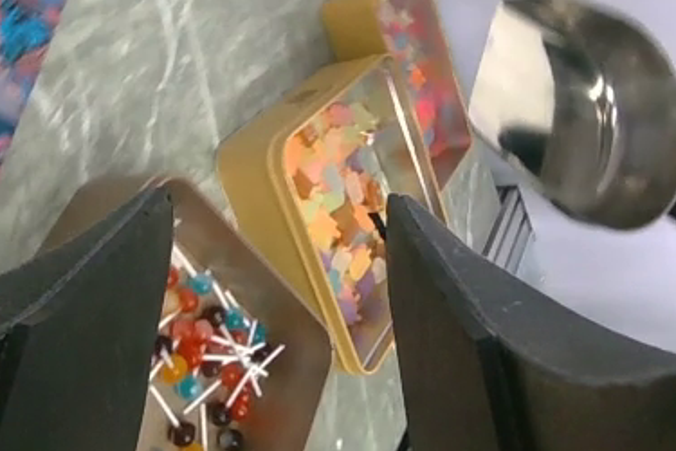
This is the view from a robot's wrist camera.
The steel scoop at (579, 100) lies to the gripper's right.
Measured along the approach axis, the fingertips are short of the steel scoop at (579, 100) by 18.7 cm.
